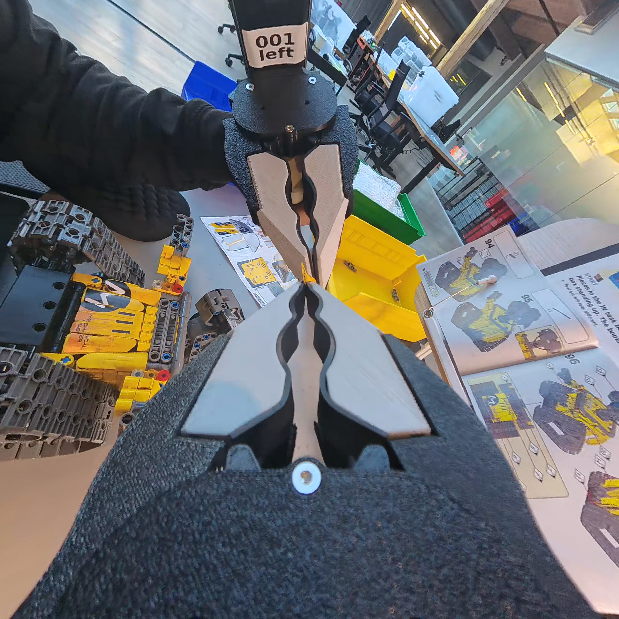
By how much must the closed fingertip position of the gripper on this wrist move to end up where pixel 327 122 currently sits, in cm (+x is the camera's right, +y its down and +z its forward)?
(1.2, -11.2, 2.3)

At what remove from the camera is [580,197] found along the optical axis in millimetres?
3360

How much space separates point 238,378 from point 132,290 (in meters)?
0.184

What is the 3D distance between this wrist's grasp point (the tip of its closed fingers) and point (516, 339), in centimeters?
26.7

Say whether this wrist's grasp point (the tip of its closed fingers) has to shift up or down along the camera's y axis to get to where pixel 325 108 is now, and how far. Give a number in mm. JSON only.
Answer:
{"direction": "up", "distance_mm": 122}

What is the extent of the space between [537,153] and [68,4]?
18.311 ft

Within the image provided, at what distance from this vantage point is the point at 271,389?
0.074 metres

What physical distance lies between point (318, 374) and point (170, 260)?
0.863 feet

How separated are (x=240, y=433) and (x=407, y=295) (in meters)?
0.645

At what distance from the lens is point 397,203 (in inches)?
32.89

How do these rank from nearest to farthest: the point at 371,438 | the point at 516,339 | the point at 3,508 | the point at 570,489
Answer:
the point at 371,438, the point at 3,508, the point at 570,489, the point at 516,339

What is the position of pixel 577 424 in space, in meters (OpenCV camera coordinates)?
(0.241, 0.103, 0.233)

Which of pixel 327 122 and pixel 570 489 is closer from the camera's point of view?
pixel 327 122

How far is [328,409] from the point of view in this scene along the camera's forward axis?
7.2 cm

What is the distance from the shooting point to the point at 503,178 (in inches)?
170.83

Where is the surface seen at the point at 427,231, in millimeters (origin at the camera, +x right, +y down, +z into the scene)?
(1730, -1137, 3792)

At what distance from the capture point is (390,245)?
60.5 cm

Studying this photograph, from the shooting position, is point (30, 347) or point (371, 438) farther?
point (30, 347)

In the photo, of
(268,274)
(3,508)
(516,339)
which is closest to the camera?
(3,508)

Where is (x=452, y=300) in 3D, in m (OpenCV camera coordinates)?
(0.192, -0.012, 0.349)

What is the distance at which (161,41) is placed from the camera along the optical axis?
84.44 inches

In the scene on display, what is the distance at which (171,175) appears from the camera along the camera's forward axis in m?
0.306

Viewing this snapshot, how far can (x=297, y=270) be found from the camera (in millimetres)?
167

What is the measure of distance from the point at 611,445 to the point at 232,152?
1.246ft

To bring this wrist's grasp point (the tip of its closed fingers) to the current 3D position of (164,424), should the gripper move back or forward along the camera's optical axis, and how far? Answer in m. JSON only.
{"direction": "back", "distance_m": 0.087}

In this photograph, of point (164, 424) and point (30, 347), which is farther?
point (30, 347)

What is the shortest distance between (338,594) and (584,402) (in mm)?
322
